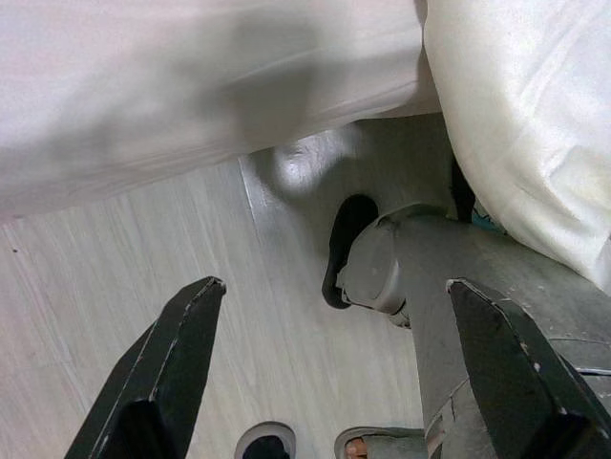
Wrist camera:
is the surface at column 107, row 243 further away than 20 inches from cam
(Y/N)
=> Y
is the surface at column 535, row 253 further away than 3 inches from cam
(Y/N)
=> Y
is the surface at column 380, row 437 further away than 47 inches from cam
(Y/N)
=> N
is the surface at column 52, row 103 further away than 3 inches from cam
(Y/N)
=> Y
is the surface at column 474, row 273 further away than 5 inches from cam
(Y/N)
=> Y
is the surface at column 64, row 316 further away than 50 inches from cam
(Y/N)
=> N
